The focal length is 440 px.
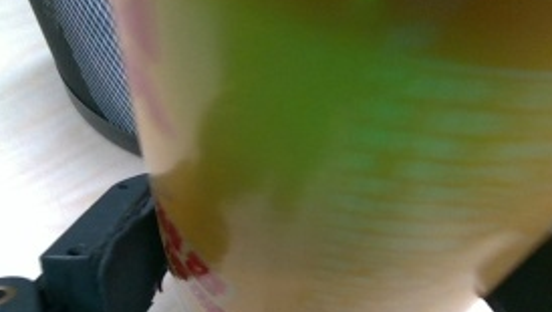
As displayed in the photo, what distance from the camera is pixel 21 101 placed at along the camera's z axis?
0.24 metres

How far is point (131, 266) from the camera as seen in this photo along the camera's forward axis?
0.08 meters

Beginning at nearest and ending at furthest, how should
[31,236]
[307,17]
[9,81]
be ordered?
[307,17] → [31,236] → [9,81]

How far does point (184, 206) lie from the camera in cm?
5.8

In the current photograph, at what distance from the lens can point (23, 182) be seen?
20.0 centimetres

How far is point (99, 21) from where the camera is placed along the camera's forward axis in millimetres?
162

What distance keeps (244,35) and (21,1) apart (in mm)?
331

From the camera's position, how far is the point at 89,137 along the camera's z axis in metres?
0.22

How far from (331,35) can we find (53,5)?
0.17m

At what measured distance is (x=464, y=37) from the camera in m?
0.04

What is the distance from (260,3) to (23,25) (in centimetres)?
30.5

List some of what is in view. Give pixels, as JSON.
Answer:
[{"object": "canister", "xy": [339, 188]}]

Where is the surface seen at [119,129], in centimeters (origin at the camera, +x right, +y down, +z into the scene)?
(-7.3, -1.2, 20.6)

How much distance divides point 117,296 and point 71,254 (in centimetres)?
1.0

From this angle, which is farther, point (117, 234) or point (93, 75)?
point (93, 75)

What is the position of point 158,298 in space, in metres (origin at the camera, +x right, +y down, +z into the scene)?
(-0.046, 0.055, 0.167)

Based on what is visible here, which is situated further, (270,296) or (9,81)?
(9,81)

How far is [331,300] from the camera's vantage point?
6.1cm
